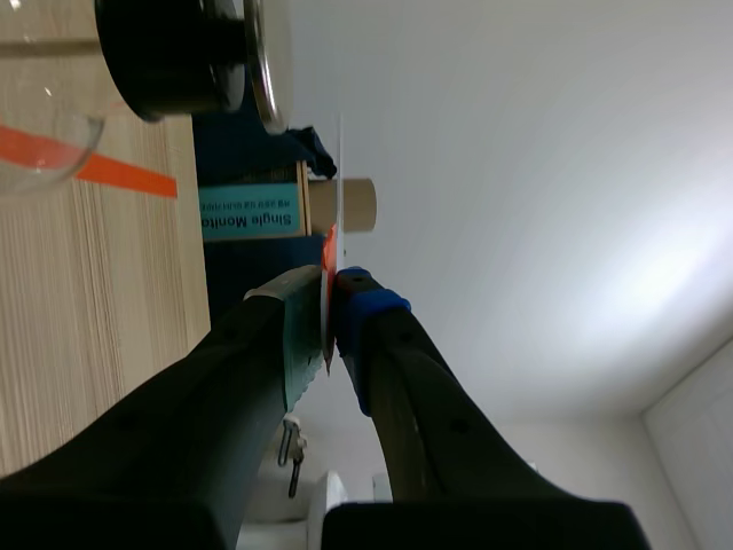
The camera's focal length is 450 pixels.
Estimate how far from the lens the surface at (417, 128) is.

1.01 m.

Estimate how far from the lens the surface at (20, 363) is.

0.23 m.

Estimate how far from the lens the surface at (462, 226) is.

1.26 m.

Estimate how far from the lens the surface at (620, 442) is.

2.40 m.

